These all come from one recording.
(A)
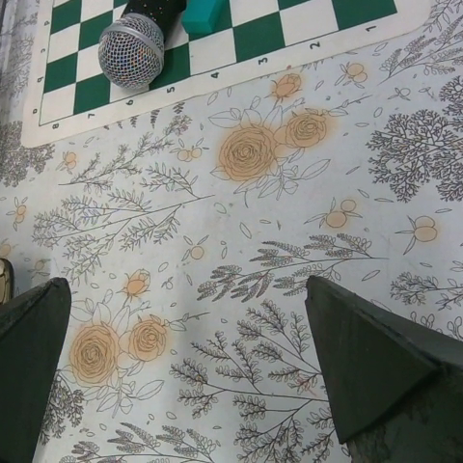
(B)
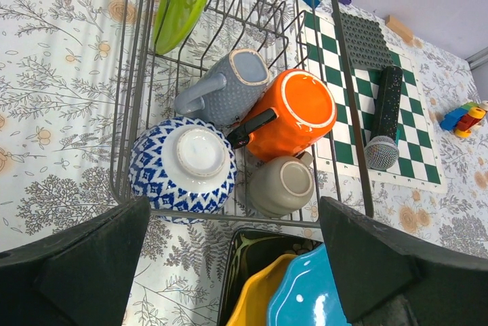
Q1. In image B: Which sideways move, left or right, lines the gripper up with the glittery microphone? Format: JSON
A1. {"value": "right"}

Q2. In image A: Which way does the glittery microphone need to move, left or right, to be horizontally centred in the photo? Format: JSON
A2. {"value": "right"}

